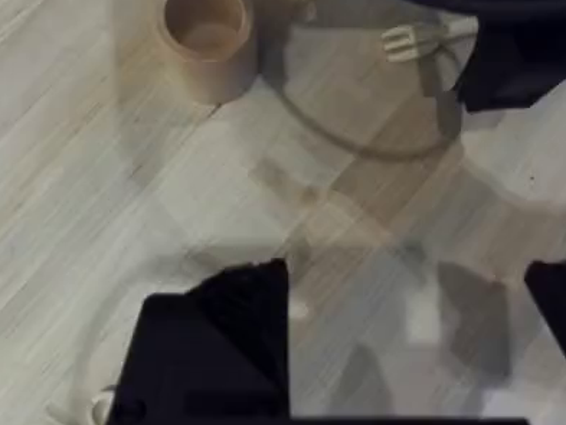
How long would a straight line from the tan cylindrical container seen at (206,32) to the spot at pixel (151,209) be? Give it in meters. Approx. 0.12 m
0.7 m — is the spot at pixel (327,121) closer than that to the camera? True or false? True
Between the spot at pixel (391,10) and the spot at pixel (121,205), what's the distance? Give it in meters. Approx. 0.22 m
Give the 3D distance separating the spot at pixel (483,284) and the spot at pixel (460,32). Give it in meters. Approx. 0.17 m
